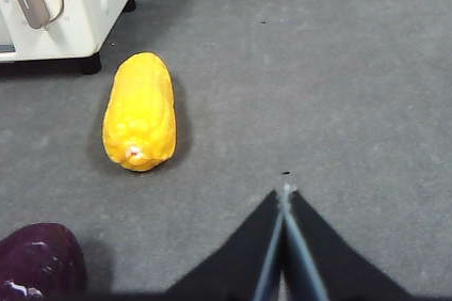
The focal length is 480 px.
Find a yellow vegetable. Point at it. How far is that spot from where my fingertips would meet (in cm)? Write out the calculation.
Where the fingertips would meet: pixel (287, 201), depth ≈ 13.4 cm
Yellow vegetable: pixel (138, 133), depth ≈ 29.7 cm
Forward = object depth - fingertip depth = 29.7 - 13.4 = 16.3 cm
Right of the fingertips ≈ -9.2 cm
Down from the fingertips ≈ -1.0 cm
Total distance = √(forward² + right² + down²) = √(16.3² + (-9.2)² + (-1.0)²) = 18.7 cm
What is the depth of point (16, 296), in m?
0.195
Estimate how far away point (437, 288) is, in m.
0.241
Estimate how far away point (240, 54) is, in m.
0.455
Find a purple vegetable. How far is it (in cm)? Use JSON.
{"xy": [38, 262], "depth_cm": 21.0}
